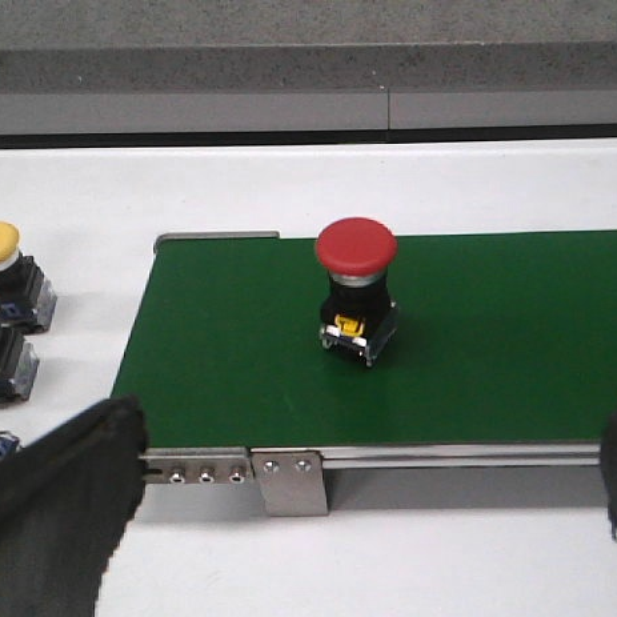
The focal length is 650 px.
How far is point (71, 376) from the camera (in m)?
0.430
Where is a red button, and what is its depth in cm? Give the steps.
Location: (357, 247)
Endpoints: (316, 247), (396, 247)
Span in the image = 396 - 316 = 80 px
Physical span ≈ 3.9 cm
Depth = focal length · physical span / span in the image = 650 · 3.9 / 80 = 31.7 cm
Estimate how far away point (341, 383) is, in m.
0.340
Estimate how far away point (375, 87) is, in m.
0.555
